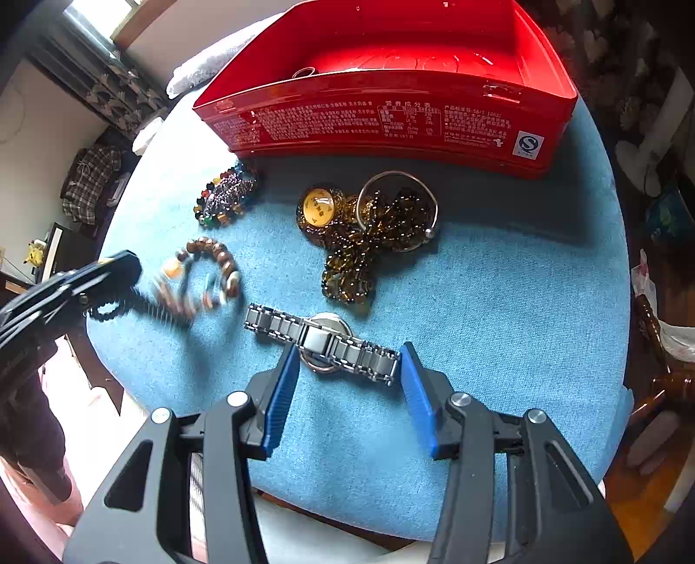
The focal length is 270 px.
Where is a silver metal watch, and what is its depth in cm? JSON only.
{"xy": [329, 347], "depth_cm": 12.5}
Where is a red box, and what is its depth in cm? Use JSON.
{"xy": [461, 81], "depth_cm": 8.5}
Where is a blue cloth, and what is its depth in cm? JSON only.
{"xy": [515, 304], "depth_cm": 11.6}
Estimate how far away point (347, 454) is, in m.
0.118
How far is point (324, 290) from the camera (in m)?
0.142
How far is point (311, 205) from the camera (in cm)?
15.6
